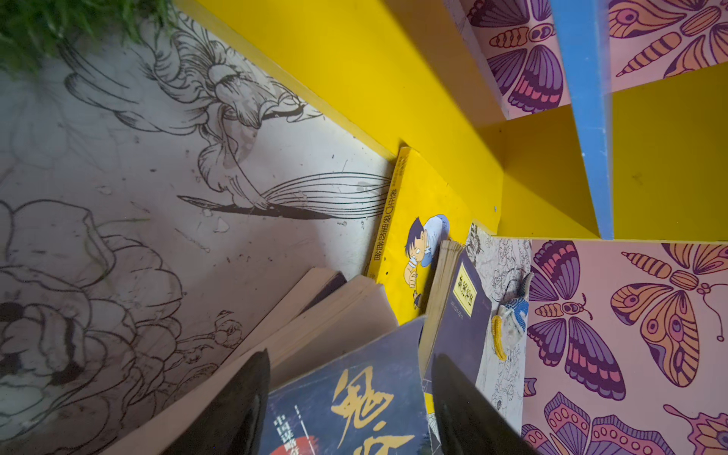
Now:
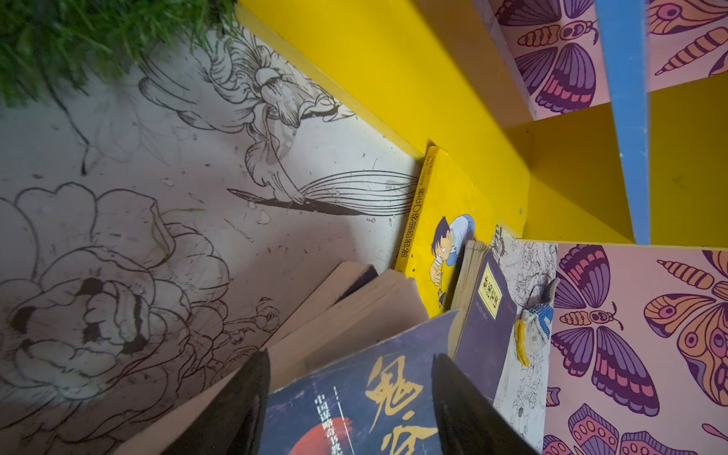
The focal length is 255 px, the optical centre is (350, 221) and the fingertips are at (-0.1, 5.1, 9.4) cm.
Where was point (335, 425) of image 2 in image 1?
[299, 445]
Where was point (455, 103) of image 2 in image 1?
[427, 103]
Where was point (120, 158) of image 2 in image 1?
[43, 165]
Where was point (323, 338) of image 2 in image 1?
[284, 354]
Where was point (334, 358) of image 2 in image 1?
[296, 375]
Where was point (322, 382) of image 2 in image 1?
[280, 402]
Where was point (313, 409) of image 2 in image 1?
[273, 431]
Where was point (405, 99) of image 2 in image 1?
[375, 98]
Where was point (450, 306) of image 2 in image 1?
[426, 307]
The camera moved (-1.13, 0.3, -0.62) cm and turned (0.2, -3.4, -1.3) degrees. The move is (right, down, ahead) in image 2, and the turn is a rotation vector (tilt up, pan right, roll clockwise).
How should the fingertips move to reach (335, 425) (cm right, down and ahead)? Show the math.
In image 1: (299, 445)
Lens distortion: small
Without the rotation = (299, 445) rotated by (-0.2, 3.4, 1.3) degrees = (309, 443)
Disparity in x = 309 - 335 = -26 px
Pixels from centre = 309 - 350 = -41 px
Depth = (focal length * move right - pixels from centre * move ahead) / disparity = (255 * (-1.13) - (-41) * (-0.62)) / (-26) = (-288.15 - 25.42) / (-26) = -313.57 / (-26) = 12.1 cm
Right of the camera ~ -0.7 cm
Down from the camera ~ 9.1 cm
Offset = (right, down, depth) - fingertips = (-0.7, 9.1, 12.1) - (-0.1, 5.1, 9.4) = (-0.6, 4.0, 2.7) cm
Between the fingers? no
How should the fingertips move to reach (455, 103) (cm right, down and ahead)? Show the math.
In image 1: (427, 103)
Lens distortion: small
Without the rotation = (427, 103) rotated by (-0.2, 3.4, 1.3) degrees = (446, 104)
Disparity in x = 446 - 455 = -9 px, too small to triangulate
Depth ~ 26.8 cm
Right of the camera ~ 11.1 cm
Down from the camera ~ -11.6 cm
Offset = (right, down, depth) - fingertips = (11.1, -11.6, 26.8) - (-0.1, 5.1, 9.4) = (11.2, -16.7, 17.4) cm
Between the fingers? no
